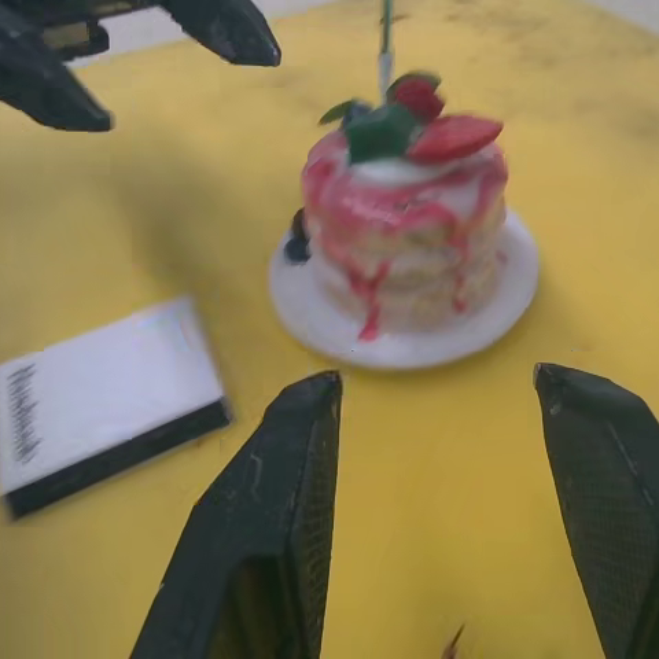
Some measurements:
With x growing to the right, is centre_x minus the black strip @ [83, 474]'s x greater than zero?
yes
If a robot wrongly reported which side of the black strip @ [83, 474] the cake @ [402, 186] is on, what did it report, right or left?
left
